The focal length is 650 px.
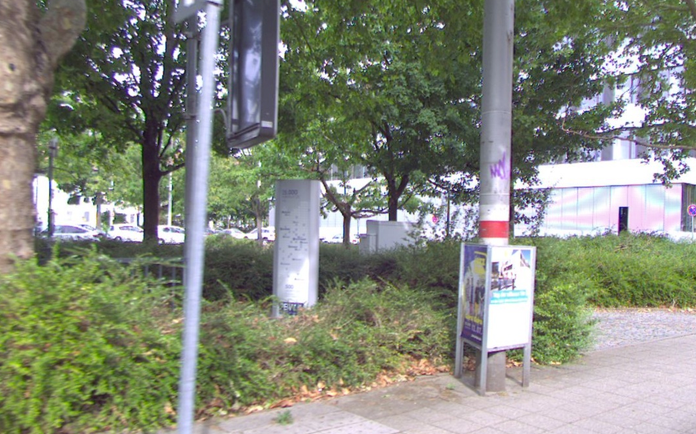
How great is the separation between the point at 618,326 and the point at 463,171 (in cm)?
1669

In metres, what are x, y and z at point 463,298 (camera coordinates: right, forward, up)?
(1.10, 6.12, -0.74)

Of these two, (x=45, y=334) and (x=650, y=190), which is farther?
(x=650, y=190)

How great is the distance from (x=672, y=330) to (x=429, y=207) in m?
5.29

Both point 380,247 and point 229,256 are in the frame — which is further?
point 380,247

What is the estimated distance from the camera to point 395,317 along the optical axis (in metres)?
6.35

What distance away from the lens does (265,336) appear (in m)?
6.57

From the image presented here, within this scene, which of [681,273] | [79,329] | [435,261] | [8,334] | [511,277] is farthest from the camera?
[681,273]

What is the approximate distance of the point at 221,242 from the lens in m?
13.1

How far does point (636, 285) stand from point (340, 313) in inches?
381

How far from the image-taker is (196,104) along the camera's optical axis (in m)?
7.14

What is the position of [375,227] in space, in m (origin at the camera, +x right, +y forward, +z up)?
(0.74, 17.55, -0.28)

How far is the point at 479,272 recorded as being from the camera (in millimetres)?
5805

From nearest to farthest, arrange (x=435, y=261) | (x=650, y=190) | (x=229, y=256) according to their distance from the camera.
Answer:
(x=435, y=261) < (x=229, y=256) < (x=650, y=190)

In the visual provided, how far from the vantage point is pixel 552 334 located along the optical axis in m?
7.20

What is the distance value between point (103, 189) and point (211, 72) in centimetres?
5461

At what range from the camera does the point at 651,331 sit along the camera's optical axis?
9.94 meters

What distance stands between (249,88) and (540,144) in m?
23.8

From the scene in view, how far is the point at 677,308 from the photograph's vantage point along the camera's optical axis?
1365cm

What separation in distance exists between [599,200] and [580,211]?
1620 millimetres

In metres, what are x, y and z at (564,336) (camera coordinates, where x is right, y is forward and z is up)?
(2.54, 7.56, -1.34)

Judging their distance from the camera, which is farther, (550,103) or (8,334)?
(550,103)

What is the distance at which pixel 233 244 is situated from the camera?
13.3m
